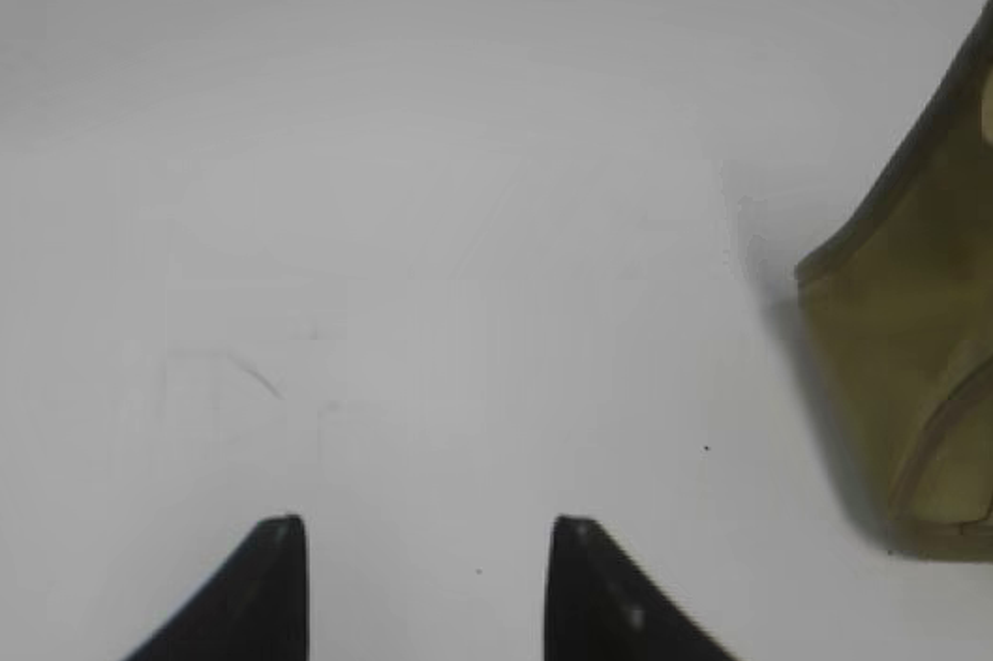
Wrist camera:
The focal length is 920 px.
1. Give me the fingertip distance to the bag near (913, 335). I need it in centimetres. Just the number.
34.1
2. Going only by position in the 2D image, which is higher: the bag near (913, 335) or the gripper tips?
the bag near (913, 335)
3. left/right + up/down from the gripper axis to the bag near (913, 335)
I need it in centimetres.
20.6 to the right, 6.2 down
